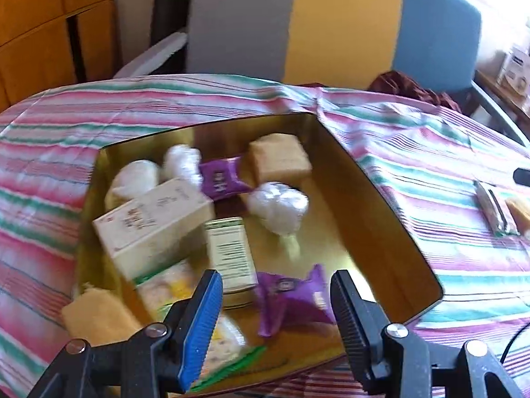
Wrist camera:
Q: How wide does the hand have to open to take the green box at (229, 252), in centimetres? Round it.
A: 3 centimetres
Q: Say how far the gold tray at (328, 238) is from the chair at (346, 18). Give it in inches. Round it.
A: 34 inches
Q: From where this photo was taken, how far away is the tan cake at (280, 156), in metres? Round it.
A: 0.31 metres
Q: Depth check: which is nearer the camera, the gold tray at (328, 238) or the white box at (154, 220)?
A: The white box
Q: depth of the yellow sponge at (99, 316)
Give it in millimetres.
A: 131 millimetres
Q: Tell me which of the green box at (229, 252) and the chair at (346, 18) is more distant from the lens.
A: The chair
